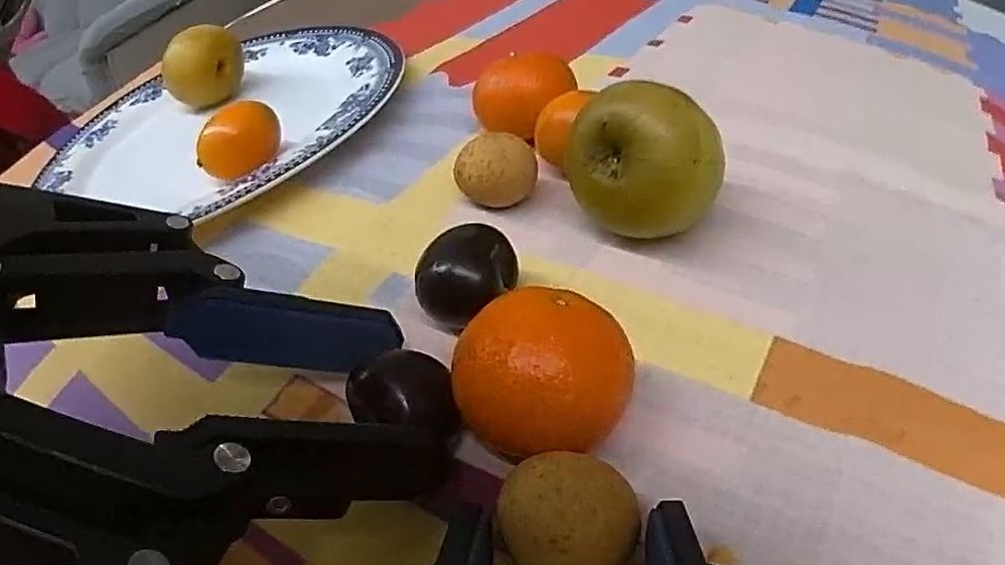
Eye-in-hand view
Should a rope on the blue-patterned white plate located at 326,80 be pulled rightwards to centre it in the frame?
Answer: yes
From which side should air be blown at the blue-patterned white plate located at 326,80 to move it away from the photo's middle, right or left?
Answer: right
